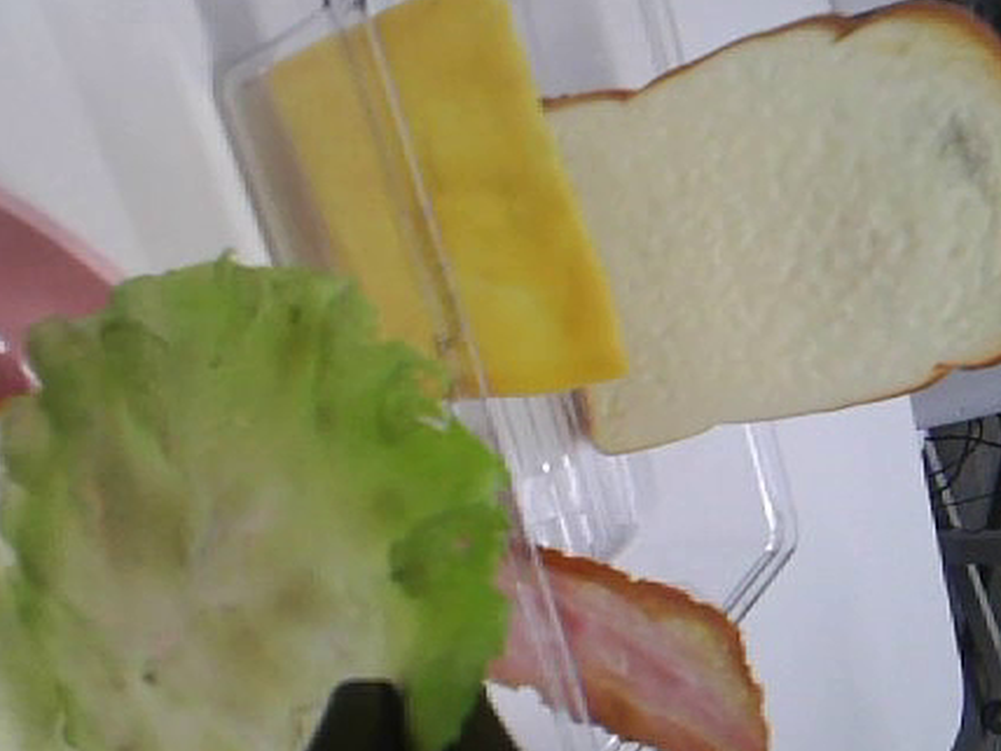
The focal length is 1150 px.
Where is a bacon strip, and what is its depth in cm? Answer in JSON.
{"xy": [667, 674], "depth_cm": 23.7}
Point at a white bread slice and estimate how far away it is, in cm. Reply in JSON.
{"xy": [822, 207], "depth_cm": 30.2}
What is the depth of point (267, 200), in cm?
26.9
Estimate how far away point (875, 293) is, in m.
0.304
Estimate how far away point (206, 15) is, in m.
0.263
